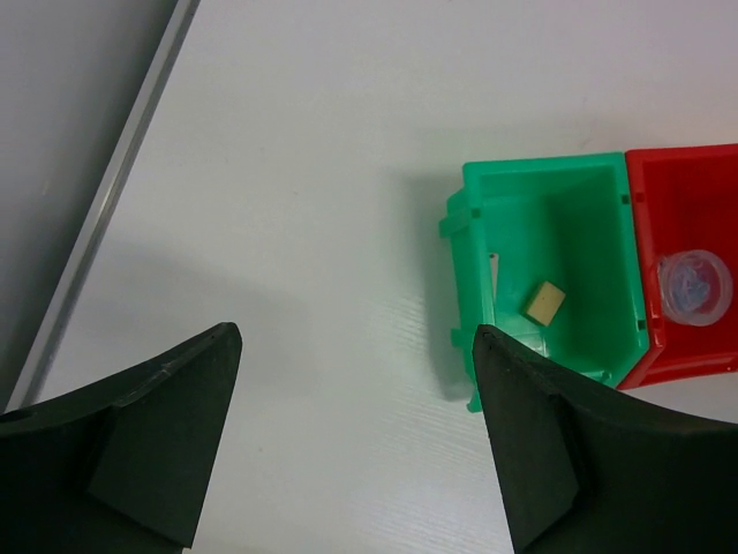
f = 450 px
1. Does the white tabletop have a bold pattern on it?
No, it looks plain and smooth, with just some soft shadows and a few faint specks.
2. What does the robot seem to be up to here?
Sorting small items into bins
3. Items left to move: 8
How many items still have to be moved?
There are 8 items left to move.
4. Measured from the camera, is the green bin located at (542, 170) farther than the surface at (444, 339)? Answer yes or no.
No
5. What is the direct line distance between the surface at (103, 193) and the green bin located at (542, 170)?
Around 328 millimeters
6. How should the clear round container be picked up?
Grip it gently around its sides so it doesn't get squashed or tipped over.
